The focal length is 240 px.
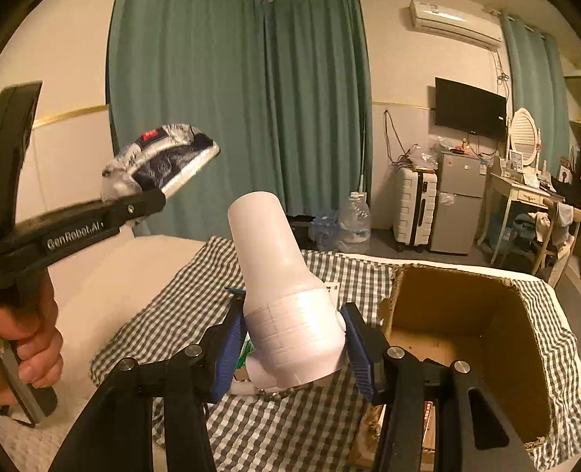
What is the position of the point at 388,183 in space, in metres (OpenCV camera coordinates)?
(0.868, -0.471, 1.930)

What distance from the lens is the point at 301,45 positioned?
1636 millimetres

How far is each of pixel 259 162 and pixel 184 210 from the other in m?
1.02

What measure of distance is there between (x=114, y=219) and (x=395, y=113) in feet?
6.90

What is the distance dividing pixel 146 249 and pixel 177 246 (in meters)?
0.13

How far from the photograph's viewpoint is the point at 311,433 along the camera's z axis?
0.811 ft

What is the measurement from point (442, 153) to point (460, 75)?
0.87 metres

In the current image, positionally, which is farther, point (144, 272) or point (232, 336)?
point (144, 272)

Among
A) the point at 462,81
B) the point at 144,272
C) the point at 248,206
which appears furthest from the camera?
the point at 462,81

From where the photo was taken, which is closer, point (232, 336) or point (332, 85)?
point (232, 336)

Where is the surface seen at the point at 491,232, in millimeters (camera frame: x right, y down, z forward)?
(1795, -56, 1547)

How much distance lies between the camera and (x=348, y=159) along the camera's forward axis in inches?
79.51

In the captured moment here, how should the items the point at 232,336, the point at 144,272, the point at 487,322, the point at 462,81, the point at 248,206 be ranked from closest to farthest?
the point at 232,336, the point at 248,206, the point at 487,322, the point at 144,272, the point at 462,81

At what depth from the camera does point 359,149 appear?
1.92 m

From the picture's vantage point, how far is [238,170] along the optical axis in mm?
1710

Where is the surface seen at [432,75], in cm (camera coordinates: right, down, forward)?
(118.1, -136.7, 136.6)

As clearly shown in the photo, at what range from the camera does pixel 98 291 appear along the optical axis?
541 mm

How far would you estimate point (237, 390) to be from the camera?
1.004 feet

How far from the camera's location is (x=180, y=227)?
116.4 centimetres

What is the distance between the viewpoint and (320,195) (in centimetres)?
225.4

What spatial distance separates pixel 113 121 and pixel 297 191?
1.83m

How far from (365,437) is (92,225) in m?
0.25
